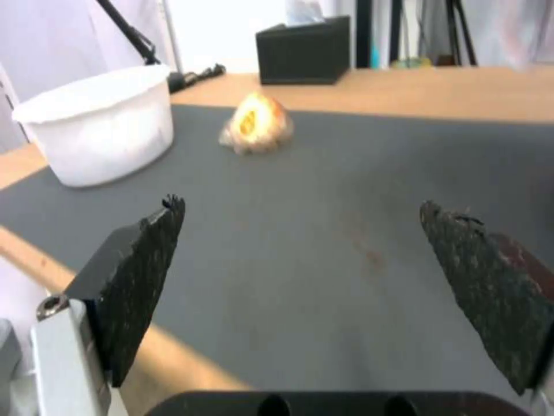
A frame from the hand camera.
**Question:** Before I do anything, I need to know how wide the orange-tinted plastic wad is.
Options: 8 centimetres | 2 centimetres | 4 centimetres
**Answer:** 8 centimetres

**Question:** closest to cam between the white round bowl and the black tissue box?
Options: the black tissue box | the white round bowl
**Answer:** the white round bowl

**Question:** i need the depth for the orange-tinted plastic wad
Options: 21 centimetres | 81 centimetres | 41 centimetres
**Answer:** 41 centimetres

